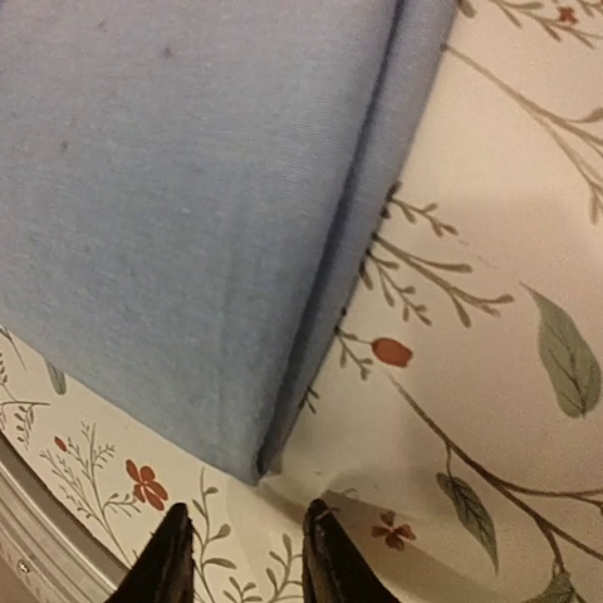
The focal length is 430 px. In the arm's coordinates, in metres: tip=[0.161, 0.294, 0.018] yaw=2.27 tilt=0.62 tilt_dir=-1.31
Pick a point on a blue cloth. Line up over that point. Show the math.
Blue cloth: pixel (179, 166)
Where the gripper would land: (271, 494)
Offset right in the picture ≈ -0.010 m
Offset up in the picture ≈ 0.079 m
Picture right, in the arm's axes = (cos(yaw), sin(yaw)) = (cos(2.27), sin(2.27)) = (-0.644, 0.765)
Picture up, in the arm's axes = (-sin(yaw), cos(yaw)) = (-0.765, -0.644)
Move = offset right * picture right + offset up * picture up = -0.010 * (-0.644, 0.765) + 0.079 * (-0.765, -0.644) = (-0.054, -0.059) m
Goal = tip + move = (0.161, 0.294) + (-0.054, -0.059) = (0.107, 0.235) m
Length of the move = sqrt((-0.054)^2 + (-0.059)^2) = 0.080 m
Lined up before the move (within 0.02 m)? 0.080 >= 0.02, so no
